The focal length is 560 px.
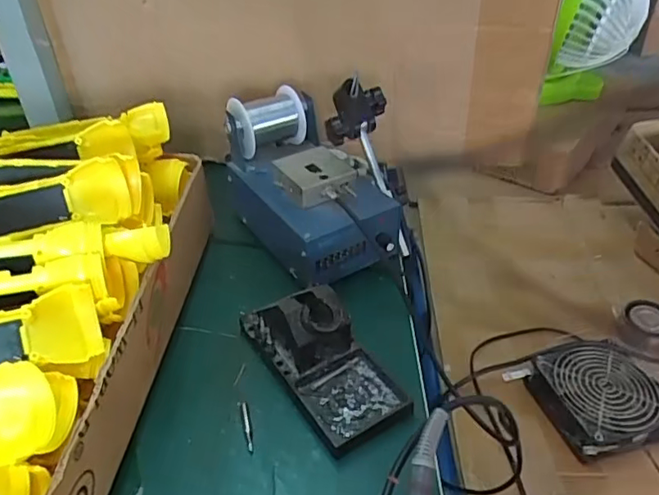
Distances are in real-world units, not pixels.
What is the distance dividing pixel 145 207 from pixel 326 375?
217 mm

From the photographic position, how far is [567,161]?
1.060 metres

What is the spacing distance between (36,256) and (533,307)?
2.140 feet

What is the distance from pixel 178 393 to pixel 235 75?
1.570 feet

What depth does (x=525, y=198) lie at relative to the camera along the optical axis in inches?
40.25

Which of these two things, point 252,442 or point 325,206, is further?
point 325,206

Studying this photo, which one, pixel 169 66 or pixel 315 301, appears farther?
pixel 169 66

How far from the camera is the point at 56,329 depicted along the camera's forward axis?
0.383 m

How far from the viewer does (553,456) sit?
616 mm

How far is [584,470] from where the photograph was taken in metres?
0.602

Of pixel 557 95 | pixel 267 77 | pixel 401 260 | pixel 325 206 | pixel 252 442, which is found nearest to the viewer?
pixel 252 442

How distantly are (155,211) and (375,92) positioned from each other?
26.3 centimetres

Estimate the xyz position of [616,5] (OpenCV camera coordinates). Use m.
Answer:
(0.549, -0.464, 1.070)

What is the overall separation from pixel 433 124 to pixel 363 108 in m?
0.150

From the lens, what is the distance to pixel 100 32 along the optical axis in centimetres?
77.5

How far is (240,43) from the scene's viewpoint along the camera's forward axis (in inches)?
27.38

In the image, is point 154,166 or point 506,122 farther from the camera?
point 506,122

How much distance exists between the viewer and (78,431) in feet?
1.103

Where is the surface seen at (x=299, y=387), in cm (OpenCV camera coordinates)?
(-2.5, 11.4, 45.6)

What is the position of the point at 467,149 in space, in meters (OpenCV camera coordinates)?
(0.200, -0.142, 0.809)

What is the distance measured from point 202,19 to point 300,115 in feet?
0.586

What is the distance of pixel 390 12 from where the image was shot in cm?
49.1

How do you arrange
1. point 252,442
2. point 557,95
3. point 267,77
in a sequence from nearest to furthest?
1. point 252,442
2. point 267,77
3. point 557,95
